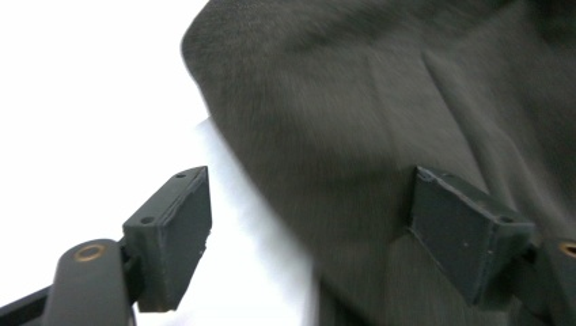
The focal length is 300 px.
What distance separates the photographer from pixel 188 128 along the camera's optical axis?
16.8 cm

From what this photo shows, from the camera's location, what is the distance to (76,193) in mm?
140

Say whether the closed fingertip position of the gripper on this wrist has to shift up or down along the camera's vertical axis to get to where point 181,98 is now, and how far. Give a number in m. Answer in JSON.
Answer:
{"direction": "up", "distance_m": 0.046}

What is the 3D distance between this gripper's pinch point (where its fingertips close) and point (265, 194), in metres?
0.021

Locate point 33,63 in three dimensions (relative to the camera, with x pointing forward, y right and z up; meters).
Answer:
(0.155, -0.135, 0.053)

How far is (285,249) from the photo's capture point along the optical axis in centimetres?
15.9

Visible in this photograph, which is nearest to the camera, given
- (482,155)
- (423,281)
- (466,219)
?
(466,219)

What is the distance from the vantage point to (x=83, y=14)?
0.174m

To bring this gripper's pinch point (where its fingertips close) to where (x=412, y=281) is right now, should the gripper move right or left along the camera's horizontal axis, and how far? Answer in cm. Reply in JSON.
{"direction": "right", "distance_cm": 3.5}

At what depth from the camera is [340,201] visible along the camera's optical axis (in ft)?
0.372

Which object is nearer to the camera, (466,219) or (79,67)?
(466,219)

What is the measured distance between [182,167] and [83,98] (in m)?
0.064

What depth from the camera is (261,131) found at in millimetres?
118

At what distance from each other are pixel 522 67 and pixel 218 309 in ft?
0.732

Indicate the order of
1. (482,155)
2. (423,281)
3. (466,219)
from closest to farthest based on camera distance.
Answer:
(466,219) < (423,281) < (482,155)

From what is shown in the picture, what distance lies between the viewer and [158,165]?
156mm

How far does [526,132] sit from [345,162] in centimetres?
13.5

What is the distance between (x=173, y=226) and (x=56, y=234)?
0.098m

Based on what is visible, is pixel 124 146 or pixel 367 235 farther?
pixel 124 146

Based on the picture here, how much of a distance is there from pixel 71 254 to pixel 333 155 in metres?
0.081

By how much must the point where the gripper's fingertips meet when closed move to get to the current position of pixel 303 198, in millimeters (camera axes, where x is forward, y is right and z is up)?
(2, -4, -7)

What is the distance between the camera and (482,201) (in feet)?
0.250

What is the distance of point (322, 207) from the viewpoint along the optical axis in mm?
114

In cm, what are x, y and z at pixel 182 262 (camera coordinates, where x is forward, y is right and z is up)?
(7.8, -2.8, -2.6)

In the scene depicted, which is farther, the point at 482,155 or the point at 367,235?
the point at 482,155

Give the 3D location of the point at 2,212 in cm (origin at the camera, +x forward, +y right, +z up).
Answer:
(12.9, -12.5, -2.2)

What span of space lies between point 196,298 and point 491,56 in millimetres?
217
